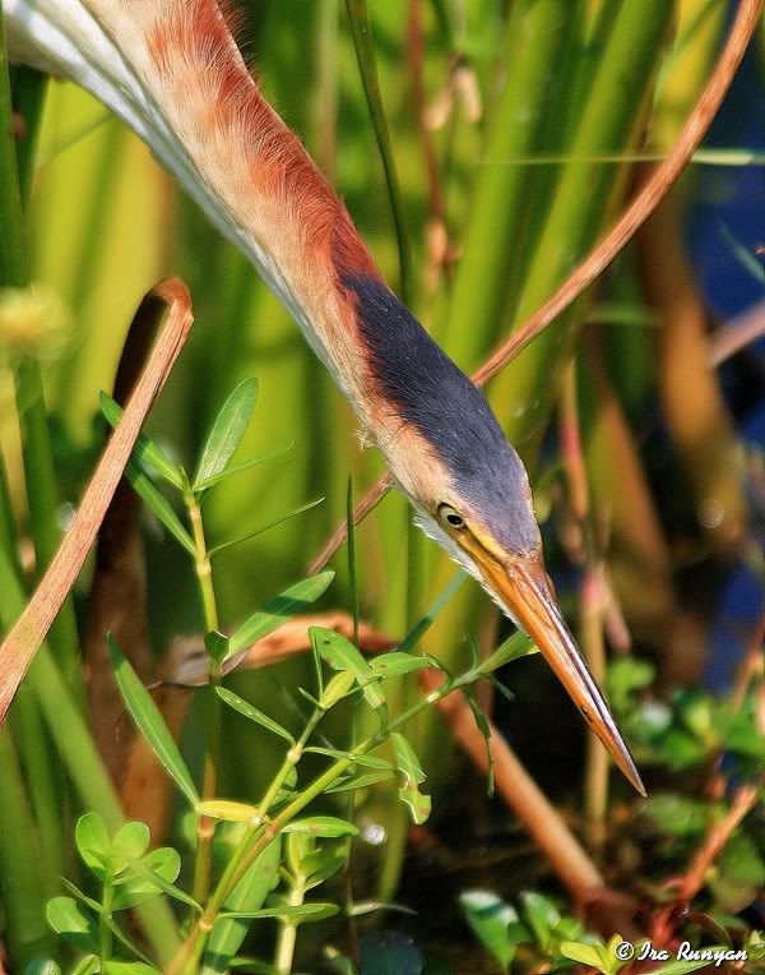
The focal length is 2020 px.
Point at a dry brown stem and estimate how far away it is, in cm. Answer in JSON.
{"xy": [520, 795], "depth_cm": 38.3}
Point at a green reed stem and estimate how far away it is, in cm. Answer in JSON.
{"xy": [211, 701], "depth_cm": 29.9}
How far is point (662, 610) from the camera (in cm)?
50.2
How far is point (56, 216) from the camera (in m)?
0.400
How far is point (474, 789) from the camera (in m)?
0.430
